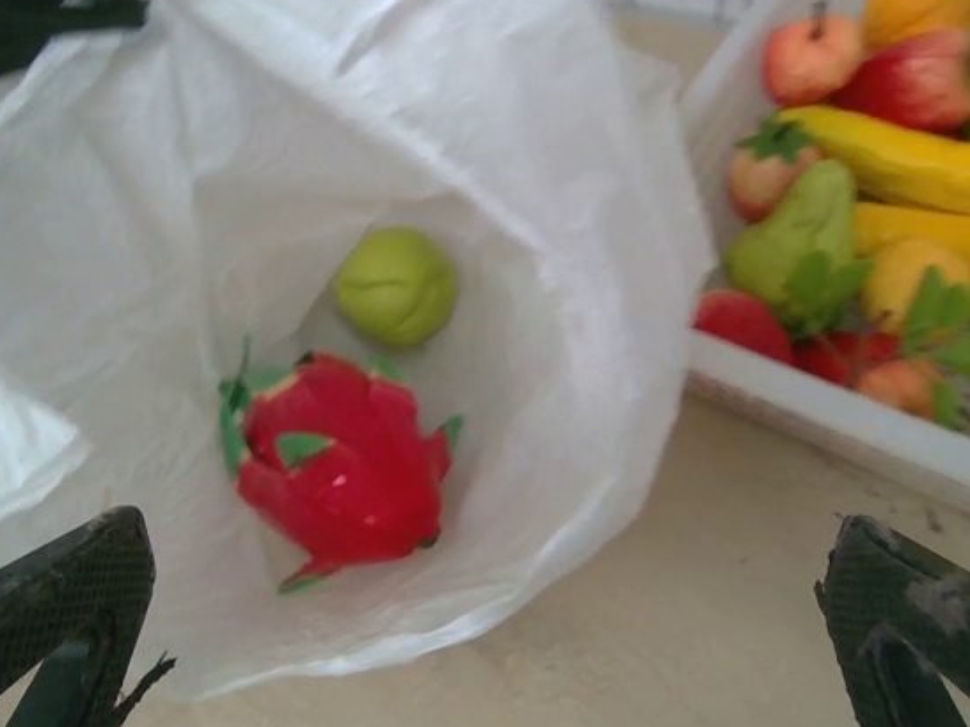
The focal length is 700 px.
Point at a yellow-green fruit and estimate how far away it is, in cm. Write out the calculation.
Pixel: (395, 285)
Edge pixels: (357, 246), (439, 328)
Apparent size = √((439 − 357)² + (328 − 246)²) = 116 px
Physical size ≈ 6.9 cm
Distance from the camera = focal length × physical size / apparent size = 700 × 6.9 / 116 = 41.6 cm
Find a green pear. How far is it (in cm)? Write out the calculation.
Pixel: (805, 235)
Edge pixels: (773, 209), (855, 292)
Apparent size = √((855 − 773)² + (292 − 209)²) = 117 px
Physical size ≈ 6.0 cm
Distance from the camera = focal length × physical size / apparent size = 700 × 6.0 / 117 = 35.9 cm
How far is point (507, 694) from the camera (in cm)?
31.8
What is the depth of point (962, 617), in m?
0.07
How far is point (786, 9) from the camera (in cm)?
42.1
